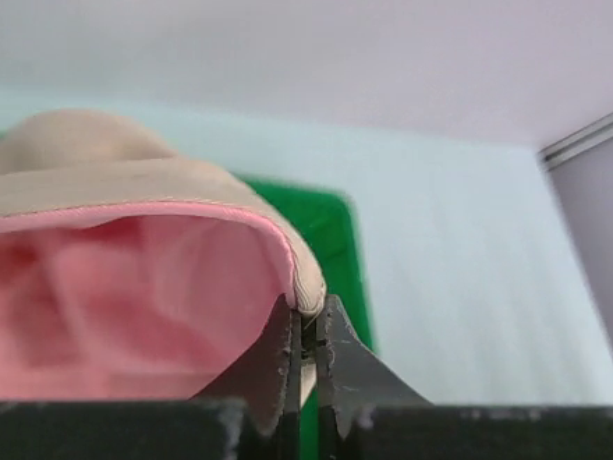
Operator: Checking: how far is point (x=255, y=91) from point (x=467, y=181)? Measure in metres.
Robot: 0.297
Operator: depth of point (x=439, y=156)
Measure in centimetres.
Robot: 62.8
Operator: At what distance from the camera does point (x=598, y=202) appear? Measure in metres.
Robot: 0.806
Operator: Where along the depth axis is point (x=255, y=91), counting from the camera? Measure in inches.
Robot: 18.8
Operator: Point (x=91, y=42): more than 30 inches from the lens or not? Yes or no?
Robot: no
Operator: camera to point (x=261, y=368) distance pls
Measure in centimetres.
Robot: 9.0
